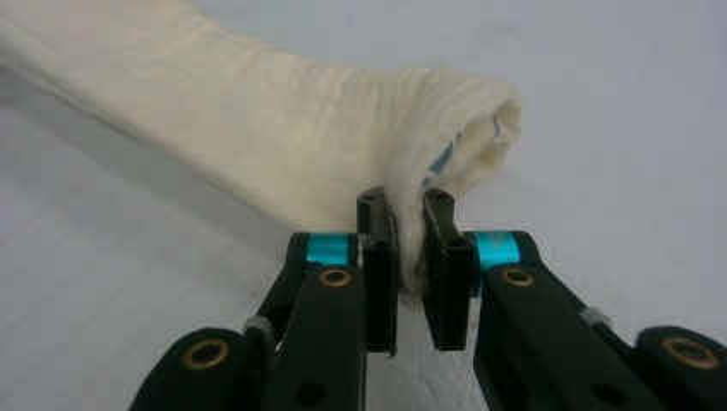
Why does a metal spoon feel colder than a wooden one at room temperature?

Metal conducts heat away from your hand faster than wood does.

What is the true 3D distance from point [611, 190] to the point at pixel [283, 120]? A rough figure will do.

0.13 m

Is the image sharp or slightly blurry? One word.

Blurry

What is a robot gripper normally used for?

Grasping and moving objects

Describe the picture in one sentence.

A black two-fingered gripper with teal bands pinches the end of a long cream piece of fabric on a pale surface.

